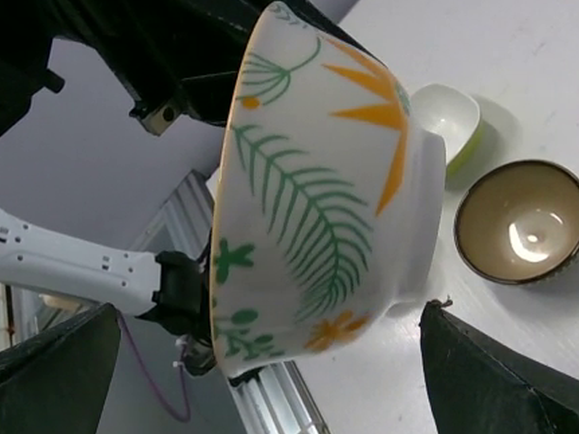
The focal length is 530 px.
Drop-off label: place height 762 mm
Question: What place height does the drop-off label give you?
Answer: The label gives a place height of 762 mm.

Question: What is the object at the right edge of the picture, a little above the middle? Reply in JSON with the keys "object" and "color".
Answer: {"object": "bowl", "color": "brown"}

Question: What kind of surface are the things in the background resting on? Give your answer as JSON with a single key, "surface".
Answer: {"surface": "plain white tabletop"}

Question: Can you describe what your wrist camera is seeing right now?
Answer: A white bowl decorated with green leaves and orange flowers is tilted up close to the camera, near my dark gripper fingers. Behind it, a brown bowl and a smaller white and green one rest on a white surface. On the left there are parts of a white and black robot arm and some metal framing.

Question: how far away is the bowl near (x=316, y=194) from the camera in this shot
Give it in cm. Number only.
Answer: 12.4

